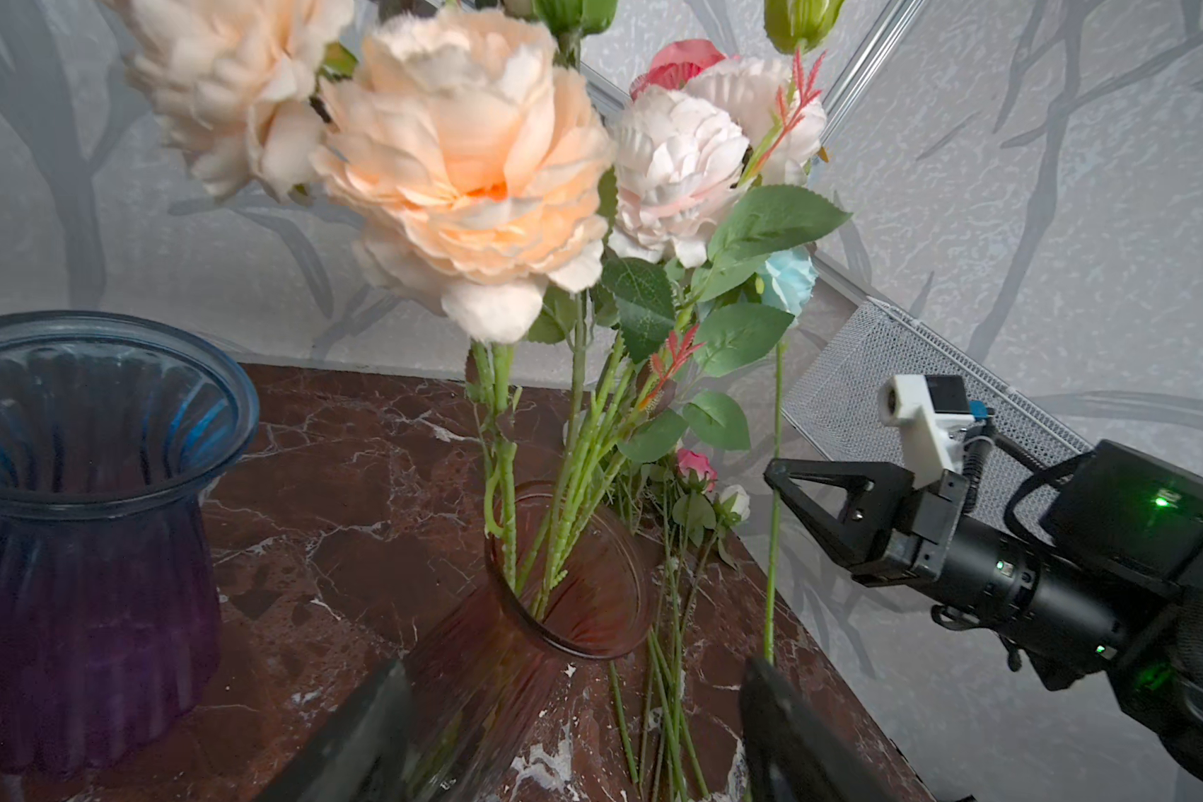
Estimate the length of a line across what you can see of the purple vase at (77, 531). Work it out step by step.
Actual size ≈ 22.2 cm
Endpoints: (77, 312), (77, 769)
Size in the image = 769 - 312 = 457 px
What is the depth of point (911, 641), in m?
0.650
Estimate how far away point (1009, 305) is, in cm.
58.9
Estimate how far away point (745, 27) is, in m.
0.593
